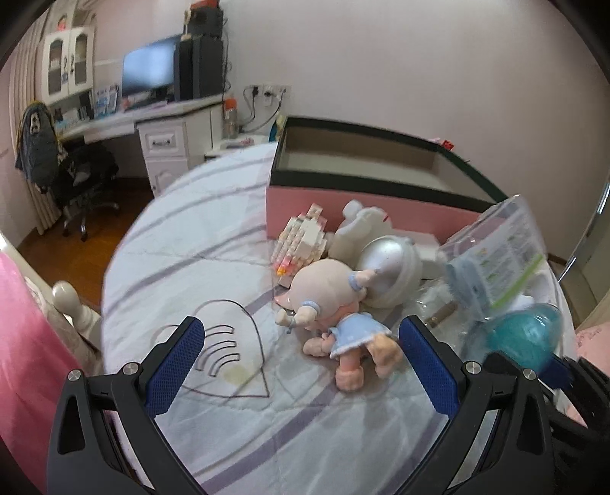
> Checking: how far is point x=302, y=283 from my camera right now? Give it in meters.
0.123 m
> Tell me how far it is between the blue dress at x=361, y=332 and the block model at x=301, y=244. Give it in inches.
2.4 in
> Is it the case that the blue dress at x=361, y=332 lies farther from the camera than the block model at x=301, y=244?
no
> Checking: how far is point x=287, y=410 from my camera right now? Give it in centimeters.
9.3 cm
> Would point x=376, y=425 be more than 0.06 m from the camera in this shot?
yes
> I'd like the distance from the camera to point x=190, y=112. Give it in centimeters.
86.9 cm
